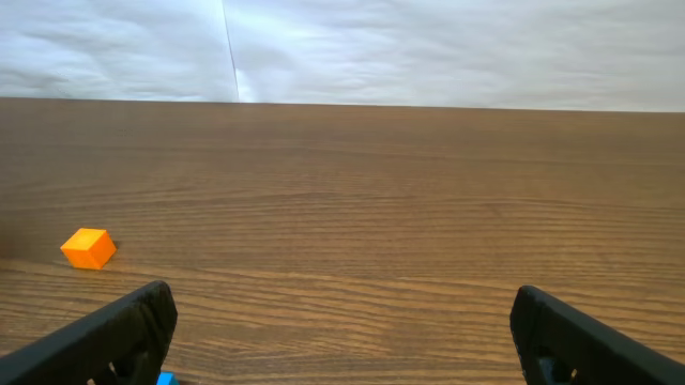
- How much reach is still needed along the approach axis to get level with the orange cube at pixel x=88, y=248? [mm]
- Around 171 millimetres forward.
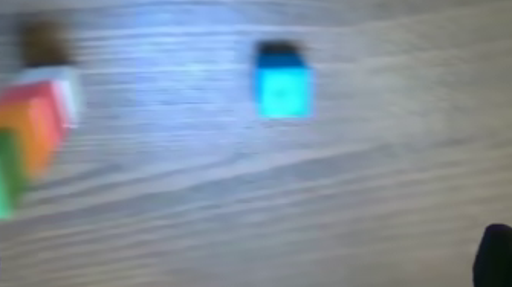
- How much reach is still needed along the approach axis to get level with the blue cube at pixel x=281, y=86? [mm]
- Around 149 millimetres forward.
